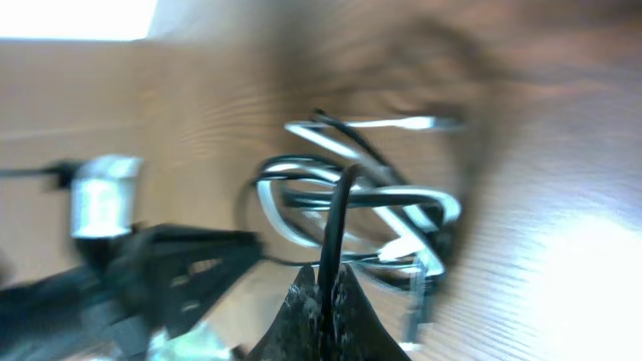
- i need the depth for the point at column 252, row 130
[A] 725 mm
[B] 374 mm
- B
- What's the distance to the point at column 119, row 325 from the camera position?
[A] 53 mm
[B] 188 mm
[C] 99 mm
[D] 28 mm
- B
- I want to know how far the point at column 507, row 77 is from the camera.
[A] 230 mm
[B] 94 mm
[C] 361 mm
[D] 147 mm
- D
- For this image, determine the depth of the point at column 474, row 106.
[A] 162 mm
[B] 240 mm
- A
